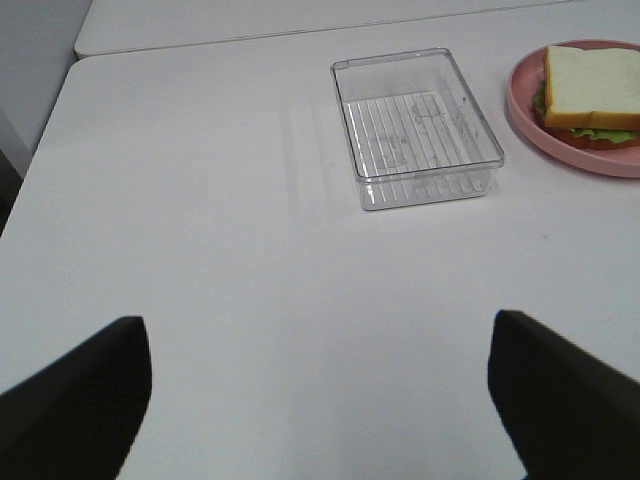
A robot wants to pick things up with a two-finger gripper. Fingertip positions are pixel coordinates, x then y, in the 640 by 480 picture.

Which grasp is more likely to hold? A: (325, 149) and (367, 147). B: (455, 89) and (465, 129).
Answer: A

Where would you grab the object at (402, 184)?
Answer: [[444, 125], [475, 92]]

